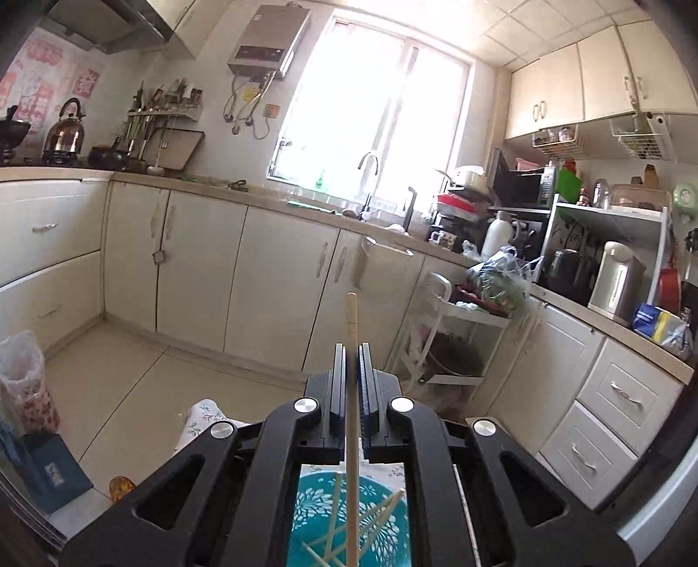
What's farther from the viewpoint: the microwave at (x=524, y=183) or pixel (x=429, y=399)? The microwave at (x=524, y=183).
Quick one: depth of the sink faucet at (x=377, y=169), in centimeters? 154.5 centimeters.
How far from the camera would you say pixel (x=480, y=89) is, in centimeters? 138.2 centimeters.
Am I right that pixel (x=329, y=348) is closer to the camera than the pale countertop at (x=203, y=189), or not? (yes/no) No.
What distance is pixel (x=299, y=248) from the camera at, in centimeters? 102.3 centimeters.
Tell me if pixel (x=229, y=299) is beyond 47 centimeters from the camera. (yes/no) Yes.
